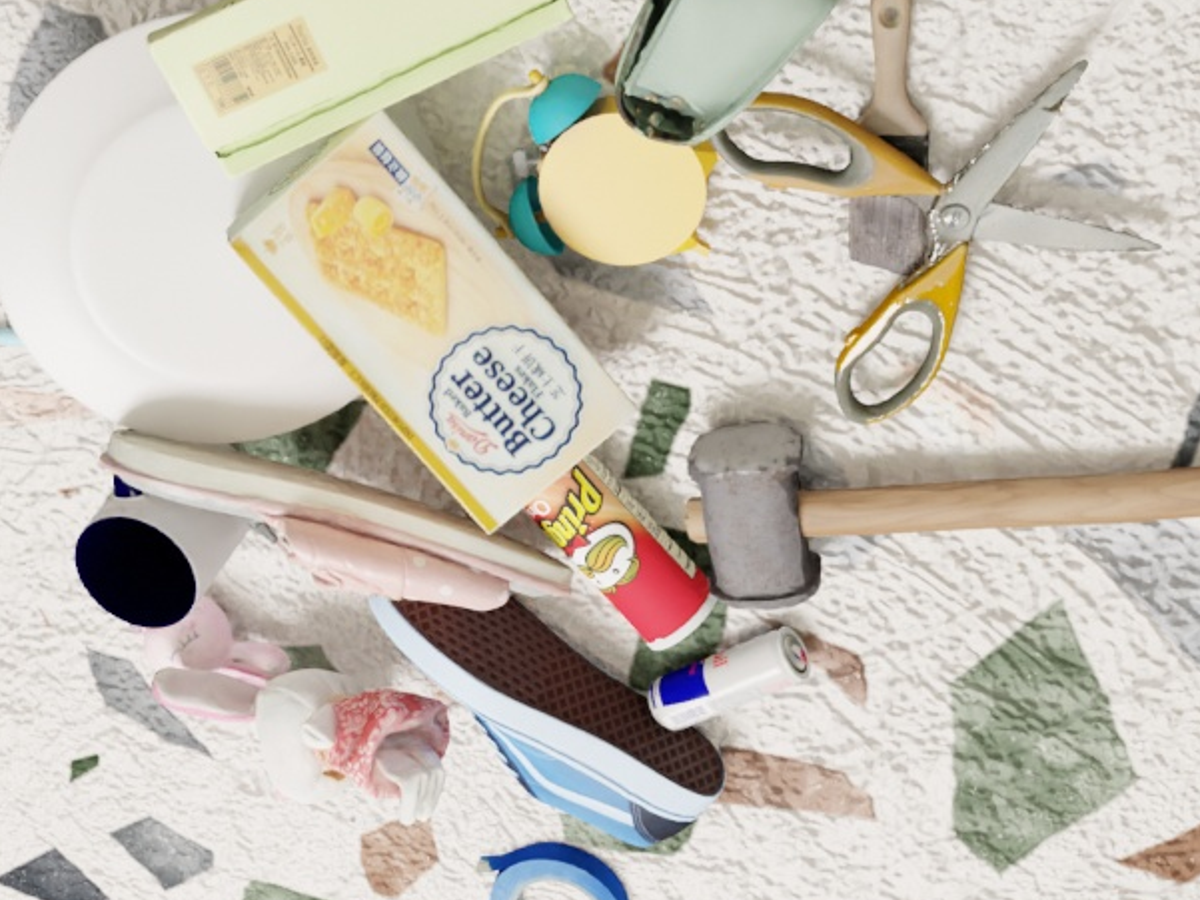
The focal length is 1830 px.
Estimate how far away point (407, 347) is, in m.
0.913
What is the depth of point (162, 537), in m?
1.046
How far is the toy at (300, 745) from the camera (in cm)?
110.2
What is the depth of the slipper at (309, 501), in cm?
102.2
